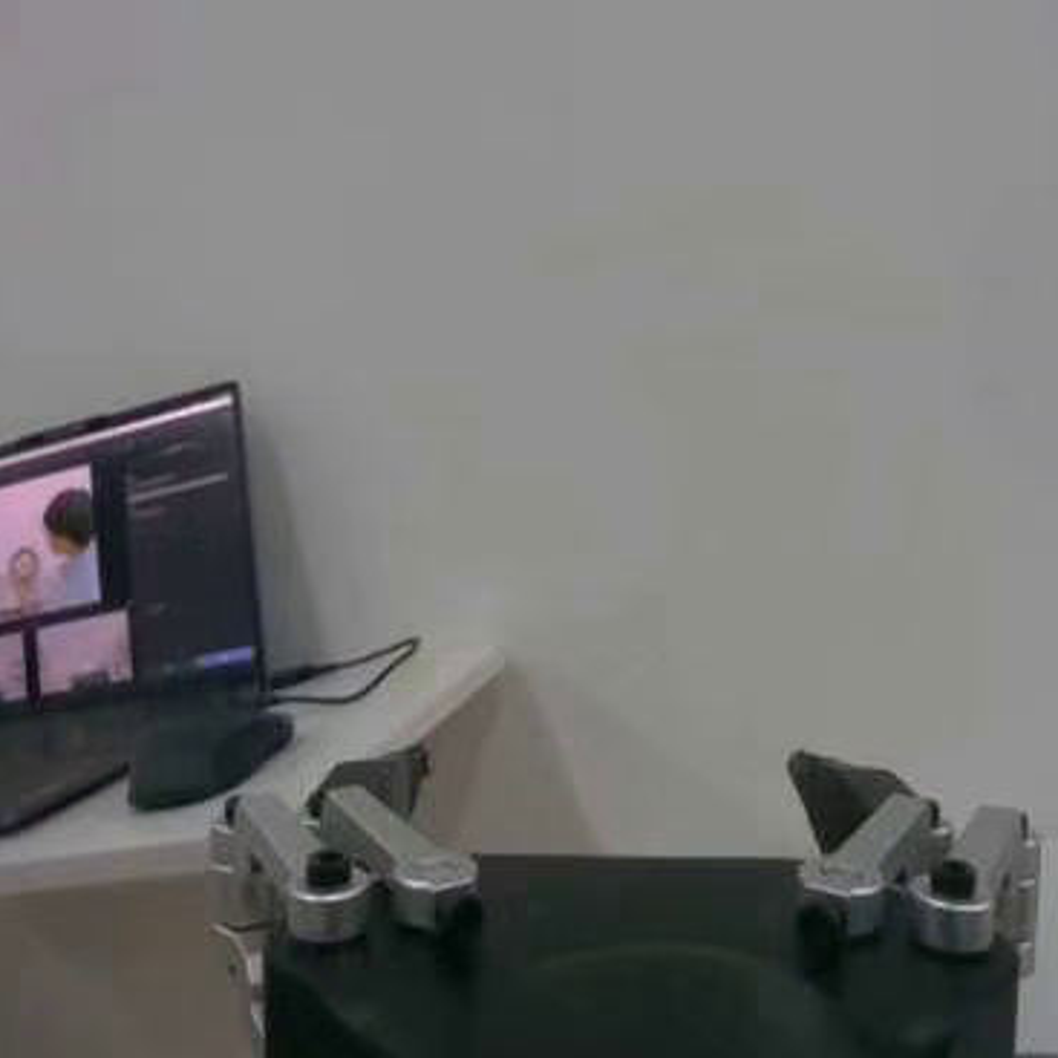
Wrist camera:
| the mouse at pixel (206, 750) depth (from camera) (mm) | 491 |
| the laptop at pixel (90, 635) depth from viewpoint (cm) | 77 |
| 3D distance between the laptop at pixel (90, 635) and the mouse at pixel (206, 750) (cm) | 35 |
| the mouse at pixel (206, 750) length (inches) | 3 |
